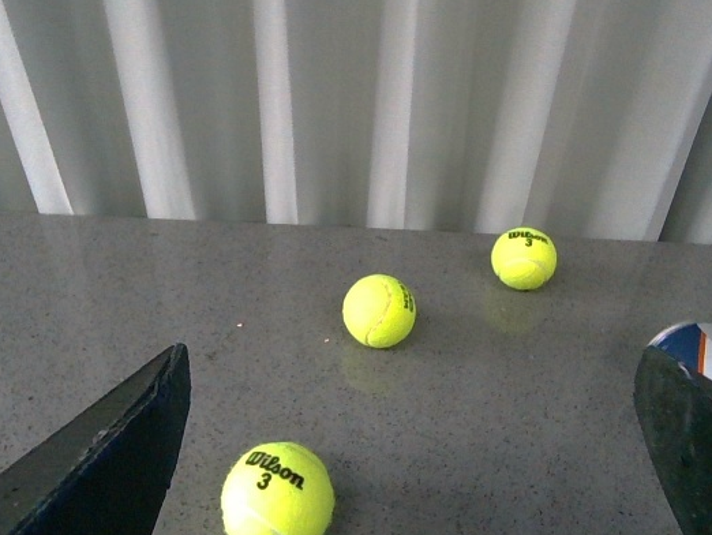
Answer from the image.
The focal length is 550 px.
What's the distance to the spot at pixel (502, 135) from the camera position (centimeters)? 65.0 centimeters.
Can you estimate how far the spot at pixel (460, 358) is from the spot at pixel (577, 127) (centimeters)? 33.3 centimeters.
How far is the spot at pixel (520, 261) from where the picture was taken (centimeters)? 57.7 centimeters.
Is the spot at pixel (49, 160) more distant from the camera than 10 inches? Yes.
